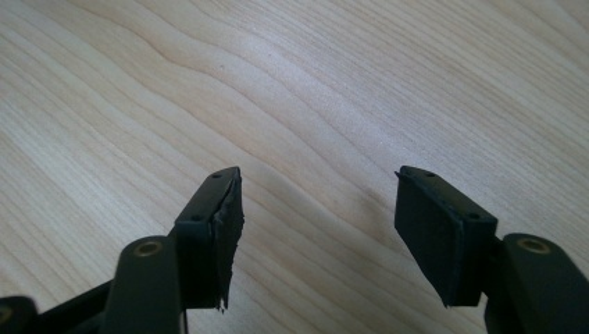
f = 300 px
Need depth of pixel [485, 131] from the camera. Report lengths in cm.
12.1 cm.
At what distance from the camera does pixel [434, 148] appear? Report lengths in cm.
12.0 cm.
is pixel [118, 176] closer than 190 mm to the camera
Yep.
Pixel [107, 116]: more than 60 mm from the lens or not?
Yep.
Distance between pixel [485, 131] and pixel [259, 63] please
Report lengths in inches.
3.8 in.
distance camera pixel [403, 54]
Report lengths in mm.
128 mm.
